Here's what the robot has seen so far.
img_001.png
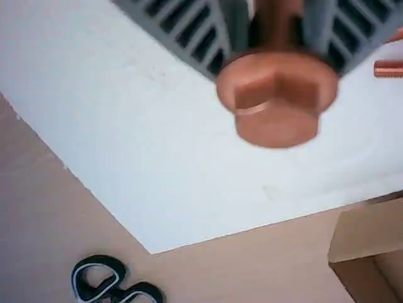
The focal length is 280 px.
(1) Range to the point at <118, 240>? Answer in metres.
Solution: 0.285 metres
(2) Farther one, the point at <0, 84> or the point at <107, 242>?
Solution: the point at <107, 242>
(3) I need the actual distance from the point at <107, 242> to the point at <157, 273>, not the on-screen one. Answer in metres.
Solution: 0.059 metres
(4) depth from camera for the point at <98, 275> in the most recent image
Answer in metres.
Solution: 0.279 metres
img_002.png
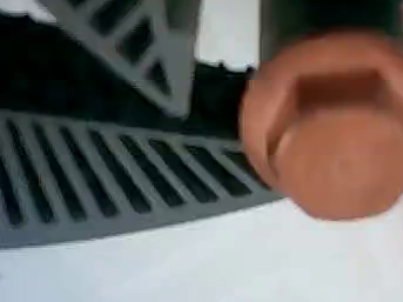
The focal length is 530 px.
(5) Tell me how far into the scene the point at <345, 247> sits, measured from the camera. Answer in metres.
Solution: 0.271 metres
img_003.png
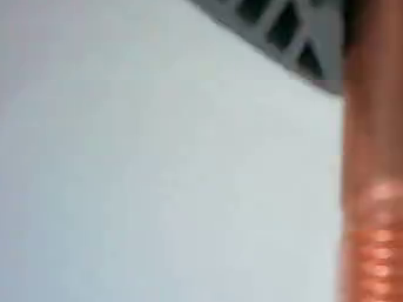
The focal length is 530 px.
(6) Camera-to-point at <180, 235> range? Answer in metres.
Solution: 0.190 metres
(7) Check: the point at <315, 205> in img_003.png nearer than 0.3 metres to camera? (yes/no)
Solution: yes
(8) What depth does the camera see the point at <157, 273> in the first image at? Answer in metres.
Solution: 0.288 metres
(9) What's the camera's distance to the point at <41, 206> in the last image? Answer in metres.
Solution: 0.193 metres
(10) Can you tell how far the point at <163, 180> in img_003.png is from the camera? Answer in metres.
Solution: 0.183 metres
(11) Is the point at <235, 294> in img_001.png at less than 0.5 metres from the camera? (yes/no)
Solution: yes
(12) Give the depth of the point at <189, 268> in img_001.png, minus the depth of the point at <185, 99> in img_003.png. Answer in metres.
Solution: 0.107 metres
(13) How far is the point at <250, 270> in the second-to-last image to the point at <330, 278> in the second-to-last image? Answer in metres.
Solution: 0.041 metres
